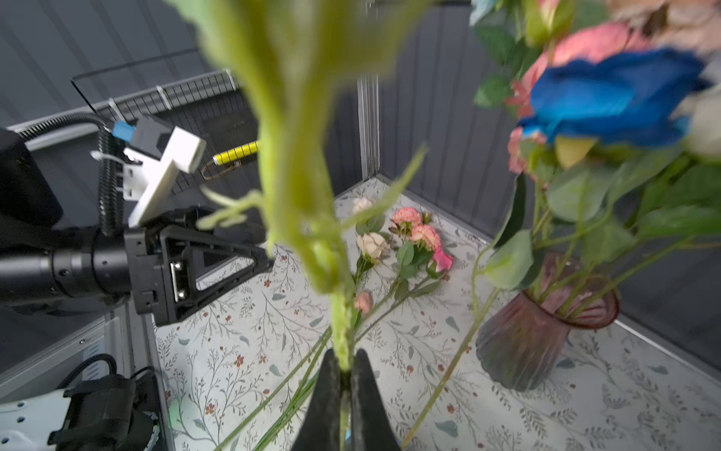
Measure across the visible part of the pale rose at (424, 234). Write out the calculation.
Real size ≈ 7.0 cm
Opposite edges: (413, 229), (441, 243)
Size in the image = √((441 − 413)² + (243 − 229)²) = 31 px
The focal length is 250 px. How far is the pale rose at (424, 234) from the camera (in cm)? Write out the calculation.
Distance = focal length × real size ÷ size in the image = 250 × 7.0 ÷ 31 = 56.5 cm
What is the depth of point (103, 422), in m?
0.323
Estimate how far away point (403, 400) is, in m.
0.419
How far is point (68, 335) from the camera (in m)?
0.564
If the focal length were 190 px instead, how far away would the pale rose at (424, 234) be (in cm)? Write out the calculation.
Distance = focal length × real size ÷ size in the image = 190 × 7.0 ÷ 31 = 42.9 cm
